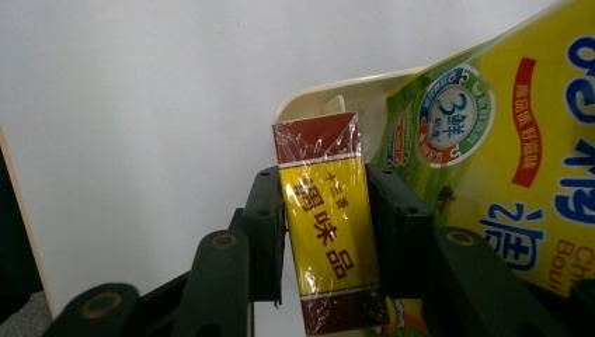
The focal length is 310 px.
**What depth does the camera see the cream tub @ [309, 98] at in mm? A rough figure will do. Tell me briefly.**
Around 162 millimeters.

**Which is at less depth: the spot at [441, 30] or the large yellow pouch @ [505, 162]? Tell me briefly.**
The large yellow pouch @ [505, 162] is nearer.

**Camera-wise, the spot at [306, 162] or the spot at [166, 56], which is closer? Tell me briefly.**
The spot at [306, 162], it seems.

**Is it more than 29 millimeters from the camera to the spot at [101, 291]? Write 1 for yes and 0 for no.**
1

**From this vantage point, how far off is the spot at [219, 208] in mm? A rough figure will do. Tell me briefly.**
Looks like 208 millimeters.

**The spot at [444, 238] is less than 200 millimeters from camera, true? Write 1 for yes and 0 for no.**
1

